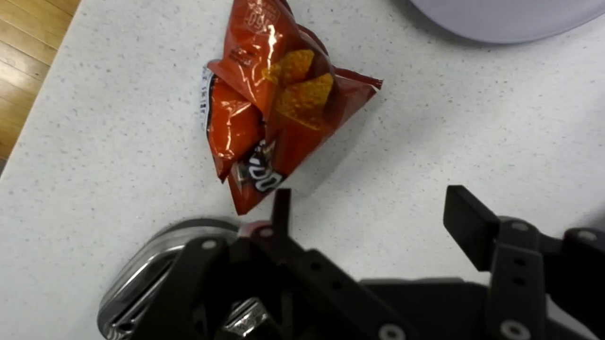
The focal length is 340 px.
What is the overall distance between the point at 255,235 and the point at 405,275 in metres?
0.378

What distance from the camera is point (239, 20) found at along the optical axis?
19.7 centimetres

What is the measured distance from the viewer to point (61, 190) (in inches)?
11.48

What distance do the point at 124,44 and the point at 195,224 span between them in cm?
16.2

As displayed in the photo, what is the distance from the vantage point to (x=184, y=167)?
0.977 feet

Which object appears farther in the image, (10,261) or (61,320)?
(61,320)

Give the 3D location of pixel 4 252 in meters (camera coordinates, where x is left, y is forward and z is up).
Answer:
(0.279, 0.319, -0.080)

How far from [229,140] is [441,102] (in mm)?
188

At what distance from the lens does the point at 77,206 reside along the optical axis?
0.303 m

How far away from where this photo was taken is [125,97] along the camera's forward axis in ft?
0.837

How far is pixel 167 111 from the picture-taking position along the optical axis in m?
0.266

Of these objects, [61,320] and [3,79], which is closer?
[61,320]

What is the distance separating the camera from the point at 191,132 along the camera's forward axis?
0.918 feet

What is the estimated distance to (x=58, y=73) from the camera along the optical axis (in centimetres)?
23.8

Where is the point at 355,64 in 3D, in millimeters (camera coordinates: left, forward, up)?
(-38, 268, 79)

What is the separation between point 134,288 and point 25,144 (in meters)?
0.150

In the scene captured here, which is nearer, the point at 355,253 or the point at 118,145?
the point at 118,145
